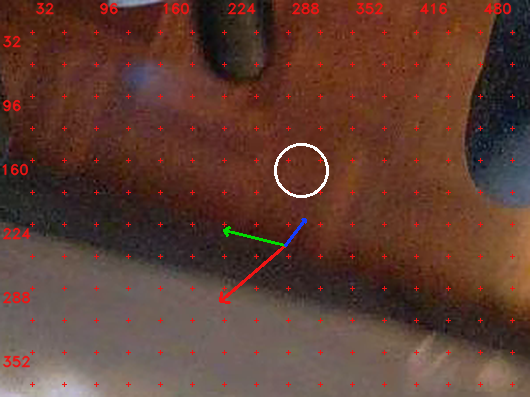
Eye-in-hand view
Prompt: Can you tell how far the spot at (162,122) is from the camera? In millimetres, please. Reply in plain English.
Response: The distance between the camera and the spot at (162,122) comes out to 649 mm.

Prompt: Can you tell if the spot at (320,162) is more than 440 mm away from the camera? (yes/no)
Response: yes

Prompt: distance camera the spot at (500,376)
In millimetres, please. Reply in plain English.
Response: The z-distance from the camera to the spot at (500,376) is 386 mm.

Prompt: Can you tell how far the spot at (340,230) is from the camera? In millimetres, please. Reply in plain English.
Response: The camera is separated from the spot at (340,230) by 661 mm.

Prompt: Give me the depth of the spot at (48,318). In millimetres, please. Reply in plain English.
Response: The spot at (48,318) has a depth from the camera of 278 mm.

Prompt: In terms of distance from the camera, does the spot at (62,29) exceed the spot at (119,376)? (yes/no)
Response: yes

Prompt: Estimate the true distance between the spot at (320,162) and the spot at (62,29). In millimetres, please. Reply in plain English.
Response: Going straight from the spot at (320,162) to the spot at (62,29) covers 263 mm.

